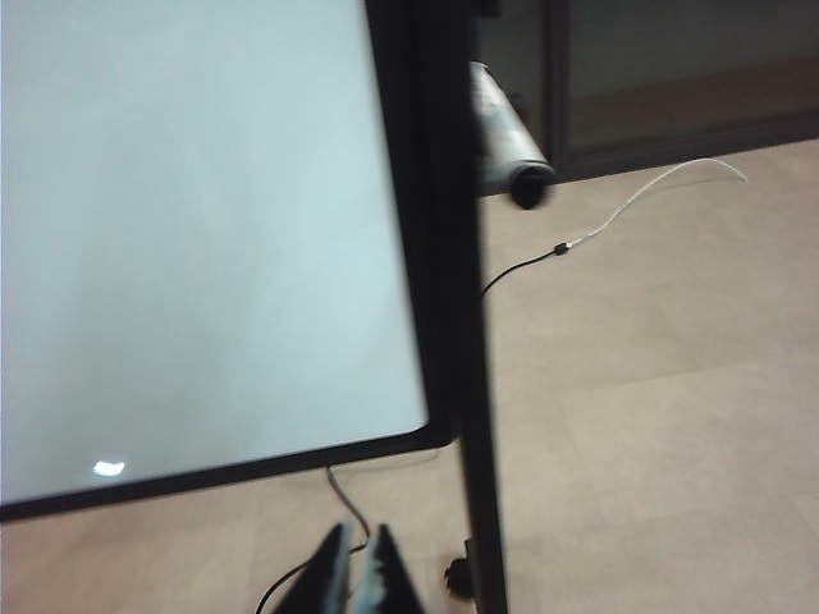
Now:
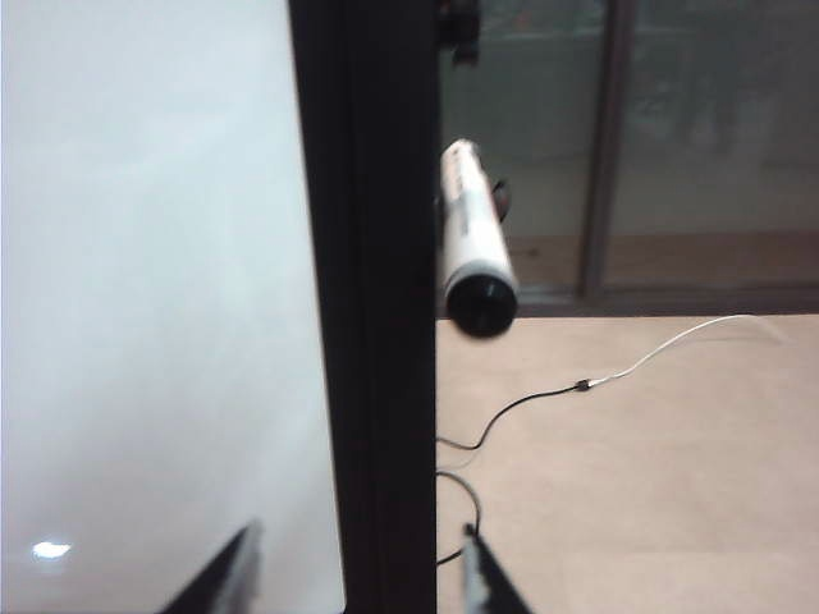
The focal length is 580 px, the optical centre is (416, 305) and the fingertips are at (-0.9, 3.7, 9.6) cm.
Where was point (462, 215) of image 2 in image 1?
[502, 127]
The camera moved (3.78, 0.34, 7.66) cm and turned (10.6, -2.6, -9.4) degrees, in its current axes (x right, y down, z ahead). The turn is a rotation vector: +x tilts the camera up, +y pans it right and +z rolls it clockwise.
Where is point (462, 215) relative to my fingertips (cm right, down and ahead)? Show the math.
In image 1: (502, 127)
Lens distortion: small
Without the rotation = (502, 127) rotated by (-10.6, 2.6, 9.4) degrees = (544, 256)
Shift in x = 544 - 462 = 82 px
Pixels from centre = 544 - 416 = 128 px
Depth = (focal length * move right - pixels from centre * move ahead) / shift = (580 * 3.78 - 128 * 7.66) / 82 = (2192.4 - 980.48) / 82 = 1211.92 / 82 = 14.8 cm
Right of the camera = (x - centre x) * depth / focal length = (462 - 416) * 14.8 / 580 = 1.2 cm
Down from the camera = (y - centre y) * depth / focal length = (215 - 305) * 14.8 / 580 = -2.3 cm
Offset = (right, down, depth) - fingertips = (1.2, -2.3, 14.8) - (-0.9, 3.7, 9.6) = (2.1, -6.0, 5.2) cm
Would the fingertips close on that exact spot? no
